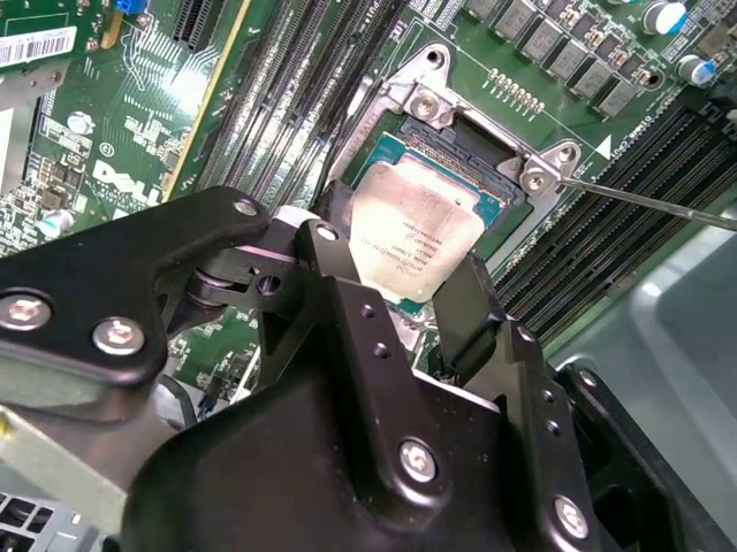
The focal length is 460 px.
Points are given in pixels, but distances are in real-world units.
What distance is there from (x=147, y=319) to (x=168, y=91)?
4.49 inches

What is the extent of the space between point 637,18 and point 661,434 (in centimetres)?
13.1

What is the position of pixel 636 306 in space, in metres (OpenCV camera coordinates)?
(0.109, 0.014, 0.183)

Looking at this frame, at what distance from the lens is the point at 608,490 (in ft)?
0.32

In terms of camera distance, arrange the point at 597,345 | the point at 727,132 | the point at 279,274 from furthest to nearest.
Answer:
the point at 597,345 → the point at 727,132 → the point at 279,274

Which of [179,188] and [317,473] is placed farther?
[179,188]

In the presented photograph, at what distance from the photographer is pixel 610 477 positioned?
97mm

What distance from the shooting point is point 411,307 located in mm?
173

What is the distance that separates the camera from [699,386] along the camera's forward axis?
0.485 feet

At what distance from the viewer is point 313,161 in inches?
6.39

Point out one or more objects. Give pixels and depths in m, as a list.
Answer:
- green motherboard [116,161]: 0.168 m
- thin metal lever [651,202]: 0.120 m

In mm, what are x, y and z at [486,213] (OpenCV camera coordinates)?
(41, -20, 158)

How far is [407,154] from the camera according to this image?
149 mm

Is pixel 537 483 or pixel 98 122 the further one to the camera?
pixel 98 122

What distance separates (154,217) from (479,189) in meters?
0.11

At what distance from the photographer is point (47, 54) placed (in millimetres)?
113

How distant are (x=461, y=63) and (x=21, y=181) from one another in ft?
0.55

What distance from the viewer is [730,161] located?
6.05 inches
